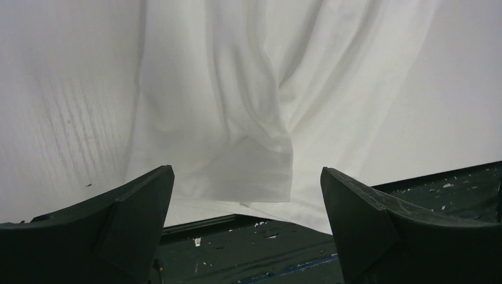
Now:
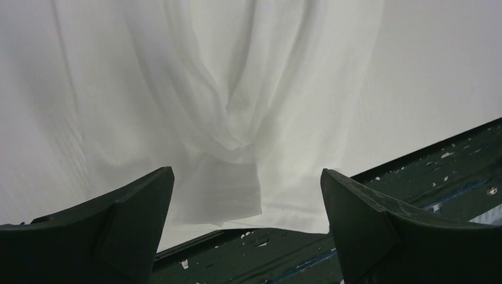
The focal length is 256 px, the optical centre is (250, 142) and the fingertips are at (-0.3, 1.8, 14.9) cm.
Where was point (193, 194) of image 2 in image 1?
[224, 174]
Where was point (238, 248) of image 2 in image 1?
[249, 235]
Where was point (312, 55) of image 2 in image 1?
[357, 67]
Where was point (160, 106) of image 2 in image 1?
[218, 83]
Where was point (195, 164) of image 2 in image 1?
[234, 145]
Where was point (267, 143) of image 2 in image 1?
[302, 139]
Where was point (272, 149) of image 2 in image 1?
[304, 145]
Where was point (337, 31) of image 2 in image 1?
[382, 50]
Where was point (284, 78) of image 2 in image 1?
[329, 82]
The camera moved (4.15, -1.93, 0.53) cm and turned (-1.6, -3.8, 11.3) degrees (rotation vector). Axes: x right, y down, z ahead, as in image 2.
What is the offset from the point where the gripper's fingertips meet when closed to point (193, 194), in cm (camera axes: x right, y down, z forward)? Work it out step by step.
In image 1: (224, 174)
Lens distortion: small
With the camera's turn undone = (224, 174) rotated by (1.6, 3.8, -11.3) degrees = (247, 169)
Disparity in x = 247 - 193 = 54 px
Pixels from centre = 247 - 250 = -3 px
Depth = (focal length · move right - pixels from centre · move ahead) / disparity = (256 · 4.15 - (-3) · 0.53) / 54 = (1062.4 - (-1.59)) / 54 = 1063.99 / 54 = 19.7 cm
Right of the camera = (x - centre x) · depth / focal length = (193 - 250) · 19.7 / 256 = -4.4 cm
Down from the camera = (y - centre y) · depth / focal length = (194 - 142) · 19.7 / 256 = 4.0 cm
From the fingertips = (right, down, depth) - fingertips = (-4.4, 4.0, 19.7) - (-0.3, 1.8, 14.9) = (-4.1, 2.2, 4.8) cm
Between the fingers? no
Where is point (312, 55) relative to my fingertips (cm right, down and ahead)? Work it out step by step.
In image 1: (357, 67)
Lens distortion: small
With the camera's turn undone = (357, 67) rotated by (1.6, 3.8, -11.3) degrees = (360, 35)
Disparity in x = 360 - 312 = 48 px
Pixels from centre = 360 - 250 = 110 px
Depth = (focal length · move right - pixels from centre · move ahead) / disparity = (256 · 4.15 - 110 · 0.53) / 48 = (1062.4 - 58.3) / 48 = 1004.1 / 48 = 20.9 cm
Right of the camera = (x - centre x) · depth / focal length = (312 - 250) · 20.9 / 256 = 5.1 cm
Down from the camera = (y - centre y) · depth / focal length = (55 - 142) · 20.9 / 256 = -7.1 cm
From the fingertips = (right, down, depth) - fingertips = (5.1, -7.1, 20.9) - (-0.3, 1.8, 14.9) = (5.4, -8.9, 6.0) cm
Between the fingers? no
